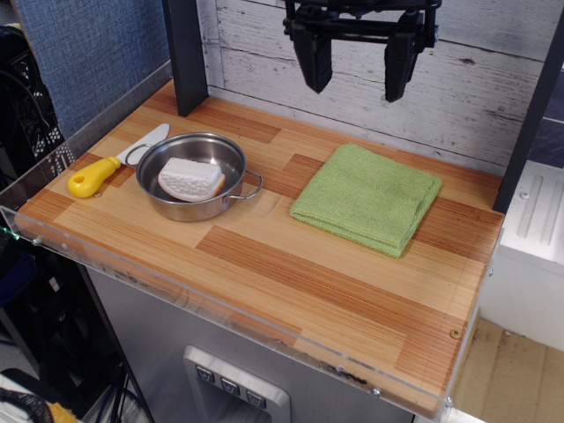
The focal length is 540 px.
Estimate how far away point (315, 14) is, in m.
0.36
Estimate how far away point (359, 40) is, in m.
0.34
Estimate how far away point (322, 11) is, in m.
0.36
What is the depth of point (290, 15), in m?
0.35
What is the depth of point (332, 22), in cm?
34.9
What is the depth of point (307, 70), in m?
0.37
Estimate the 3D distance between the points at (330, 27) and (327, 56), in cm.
3.4
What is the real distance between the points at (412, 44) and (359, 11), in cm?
3.8
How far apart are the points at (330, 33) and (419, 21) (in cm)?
5.7
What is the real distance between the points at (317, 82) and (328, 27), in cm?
3.9
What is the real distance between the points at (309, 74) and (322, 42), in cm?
2.3
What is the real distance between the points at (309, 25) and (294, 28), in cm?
1.0
